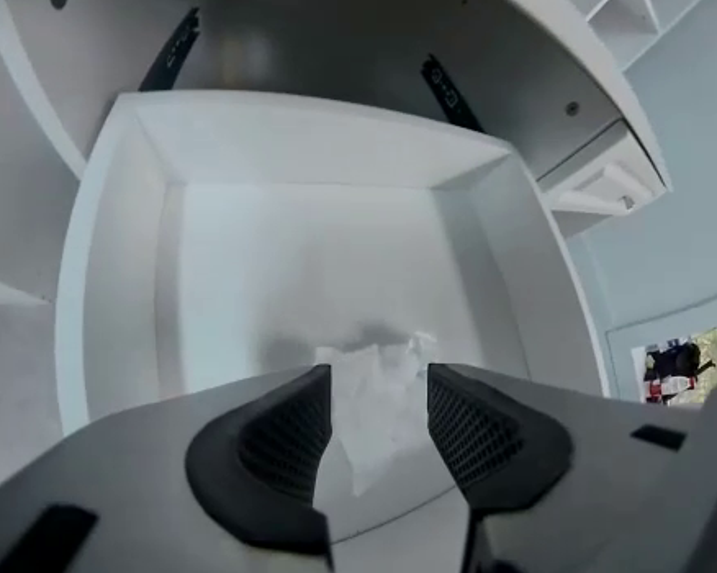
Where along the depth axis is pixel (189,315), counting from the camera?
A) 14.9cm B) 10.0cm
A
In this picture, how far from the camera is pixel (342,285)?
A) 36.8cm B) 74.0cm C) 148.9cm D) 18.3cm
D
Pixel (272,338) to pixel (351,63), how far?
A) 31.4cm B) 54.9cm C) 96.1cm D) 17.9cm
A
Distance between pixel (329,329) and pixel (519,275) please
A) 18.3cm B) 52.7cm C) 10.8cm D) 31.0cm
A
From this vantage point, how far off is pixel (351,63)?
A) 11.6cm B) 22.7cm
B
